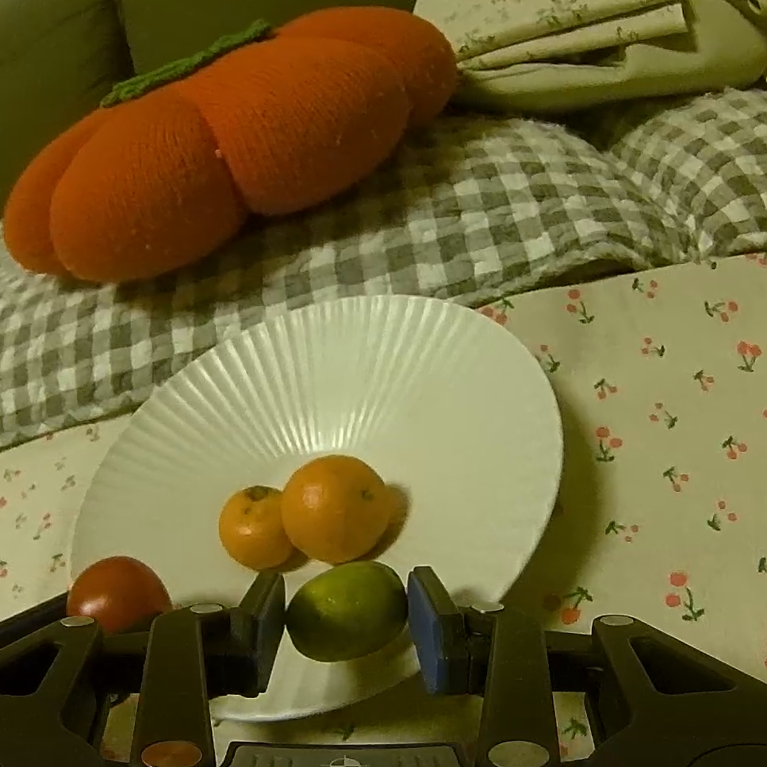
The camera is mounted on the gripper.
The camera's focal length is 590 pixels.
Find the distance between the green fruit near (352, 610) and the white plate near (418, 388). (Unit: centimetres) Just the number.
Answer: 15.3
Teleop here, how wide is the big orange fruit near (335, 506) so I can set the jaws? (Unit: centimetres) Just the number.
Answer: 4.1
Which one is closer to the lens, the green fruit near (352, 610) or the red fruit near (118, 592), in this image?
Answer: green fruit
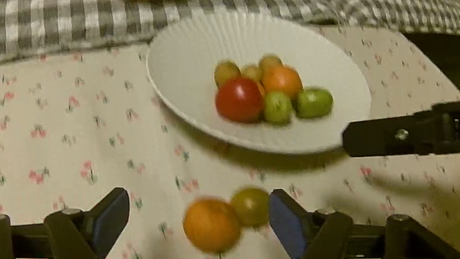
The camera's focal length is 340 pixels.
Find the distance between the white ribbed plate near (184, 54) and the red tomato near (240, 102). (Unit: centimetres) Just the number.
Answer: 9.7
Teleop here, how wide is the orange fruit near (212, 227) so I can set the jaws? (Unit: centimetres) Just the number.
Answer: 3.5
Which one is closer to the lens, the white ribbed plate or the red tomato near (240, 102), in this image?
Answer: red tomato
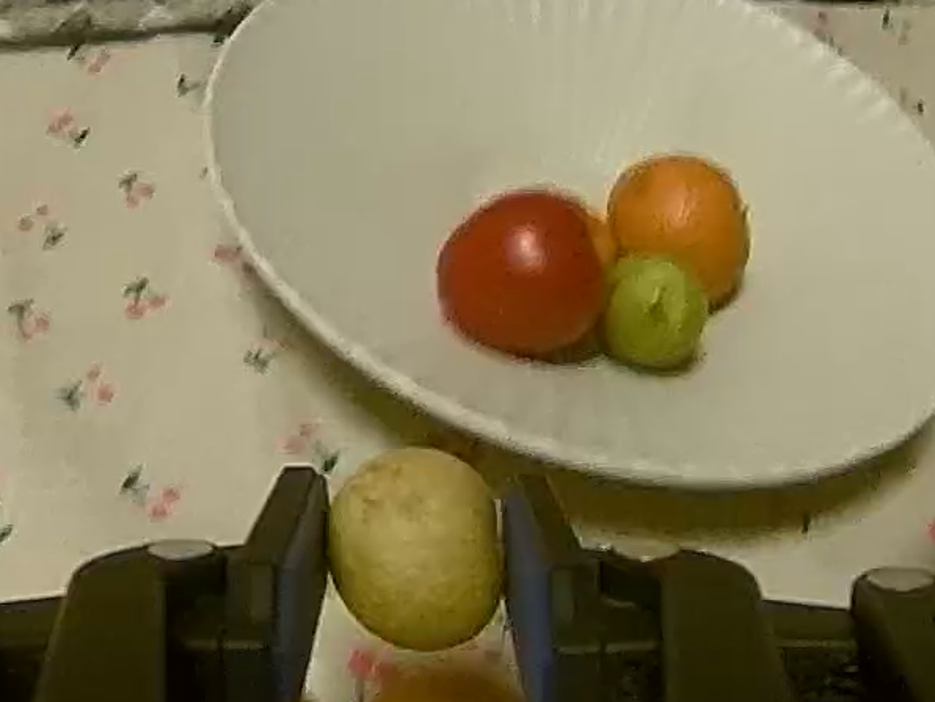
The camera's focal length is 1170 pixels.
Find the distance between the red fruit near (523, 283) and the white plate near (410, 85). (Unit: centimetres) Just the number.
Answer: 10.3
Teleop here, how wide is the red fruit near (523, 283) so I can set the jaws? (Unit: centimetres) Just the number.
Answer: 3.8
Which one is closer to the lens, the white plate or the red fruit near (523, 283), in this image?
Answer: red fruit
